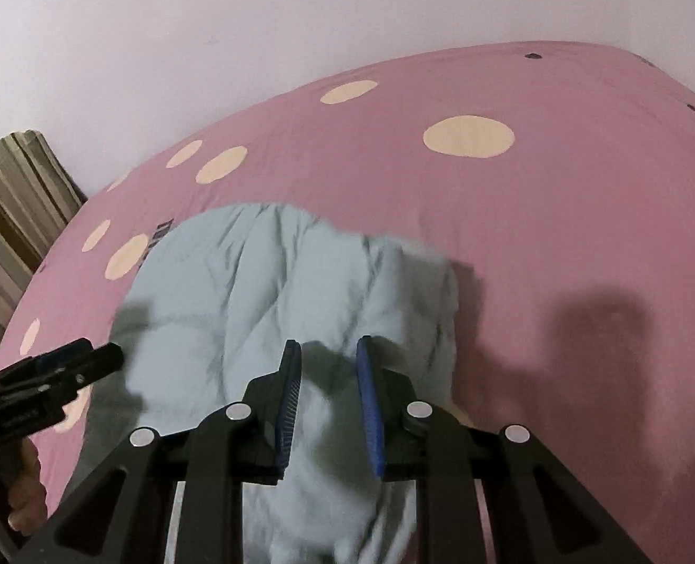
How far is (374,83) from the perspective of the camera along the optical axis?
538 mm

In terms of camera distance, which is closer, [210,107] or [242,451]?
[242,451]

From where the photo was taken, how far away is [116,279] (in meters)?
0.435

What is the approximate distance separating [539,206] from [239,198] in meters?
0.374

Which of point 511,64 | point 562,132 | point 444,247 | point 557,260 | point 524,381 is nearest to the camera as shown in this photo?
point 524,381

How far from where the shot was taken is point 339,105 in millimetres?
519

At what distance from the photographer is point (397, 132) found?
1.316ft

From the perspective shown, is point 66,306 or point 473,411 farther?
point 66,306

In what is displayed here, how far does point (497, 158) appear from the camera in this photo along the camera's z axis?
1.026 feet

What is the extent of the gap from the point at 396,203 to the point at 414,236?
53 mm

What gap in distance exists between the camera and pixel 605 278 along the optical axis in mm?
195

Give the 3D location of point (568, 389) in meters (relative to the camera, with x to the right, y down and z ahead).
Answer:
(0.142, 0.069, 0.164)

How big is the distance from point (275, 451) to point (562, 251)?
0.835 feet

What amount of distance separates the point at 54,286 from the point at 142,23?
65.9 cm

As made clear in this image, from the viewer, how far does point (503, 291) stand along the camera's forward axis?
0.222 metres

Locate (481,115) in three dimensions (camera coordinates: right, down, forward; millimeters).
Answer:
(185, -223, 372)

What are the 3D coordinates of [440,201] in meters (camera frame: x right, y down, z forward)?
(0.091, -0.078, 0.300)

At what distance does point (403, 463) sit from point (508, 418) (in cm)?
13.9

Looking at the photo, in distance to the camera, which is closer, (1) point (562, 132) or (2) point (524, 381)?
(2) point (524, 381)

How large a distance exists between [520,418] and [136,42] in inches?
35.72

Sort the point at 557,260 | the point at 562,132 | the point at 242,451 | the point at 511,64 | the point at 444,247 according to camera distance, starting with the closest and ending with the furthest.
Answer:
1. the point at 242,451
2. the point at 557,260
3. the point at 444,247
4. the point at 562,132
5. the point at 511,64

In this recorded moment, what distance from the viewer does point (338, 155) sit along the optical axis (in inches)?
16.06

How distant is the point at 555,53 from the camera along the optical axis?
45.4 cm
